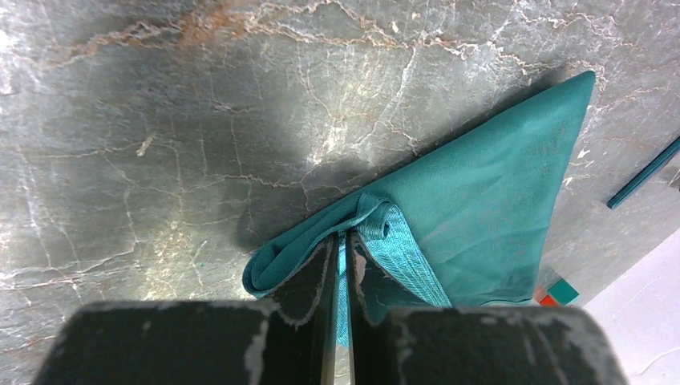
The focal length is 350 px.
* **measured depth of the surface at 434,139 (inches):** 5.7
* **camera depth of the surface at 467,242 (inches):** 8.7
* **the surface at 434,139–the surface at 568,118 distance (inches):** 2.7
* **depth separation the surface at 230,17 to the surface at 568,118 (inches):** 3.1
